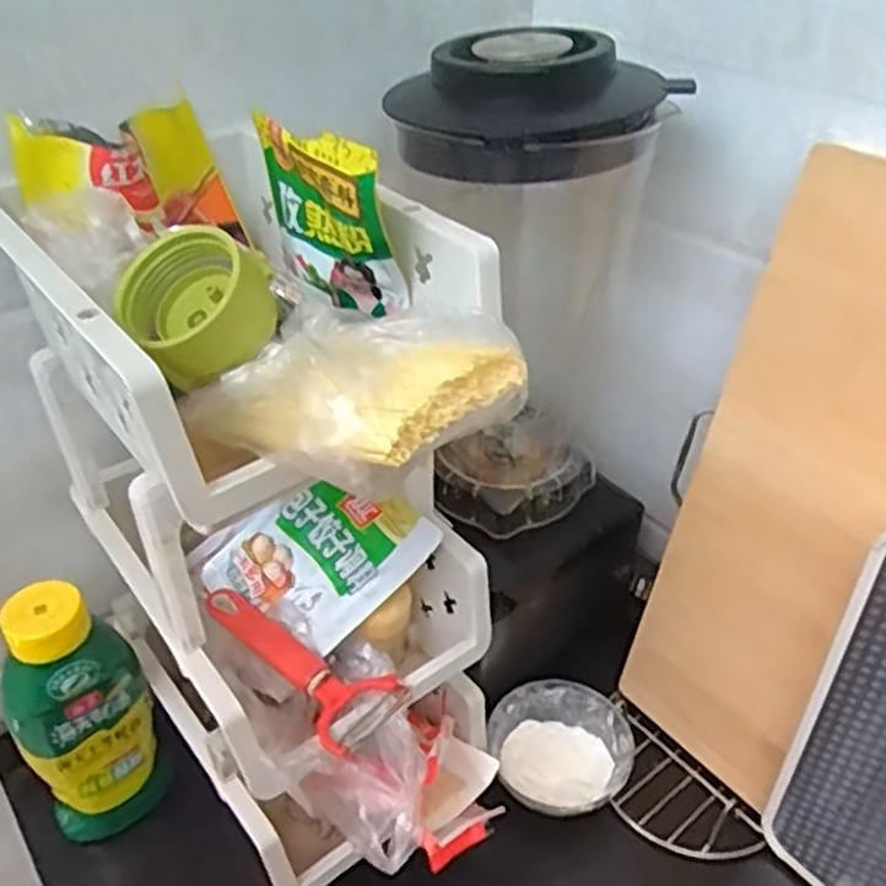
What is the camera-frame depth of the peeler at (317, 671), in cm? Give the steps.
Edge pixels: (208, 594), (338, 718)
Real size parallel to the image plane ~ 12.4 cm
Size in the image = sqrt((338 - 208)**2 + (718 - 594)**2) = 180 px
Focal length ~ 850 px
Distance from the camera = focal length * real size / size in the image = 850 * 12.4 / 180 = 58.6 cm
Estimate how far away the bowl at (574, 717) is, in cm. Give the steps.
Edge pixels: (488, 748), (635, 748)
Real size parallel to the image plane ~ 12.7 cm
Size in the image = 635 - 488 = 147 px
Distance from the camera = focal length * real size / size in the image = 850 * 12.7 / 147 = 73.4 cm
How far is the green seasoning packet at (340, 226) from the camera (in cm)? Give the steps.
Edge pixels: (253, 112), (407, 307)
Real size parallel to the image plane ~ 14.2 cm
Size in the image = sqrt((407 - 253)**2 + (307 - 112)**2) = 248 px
Distance from the camera = focal length * real size / size in the image = 850 * 14.2 / 248 = 48.7 cm
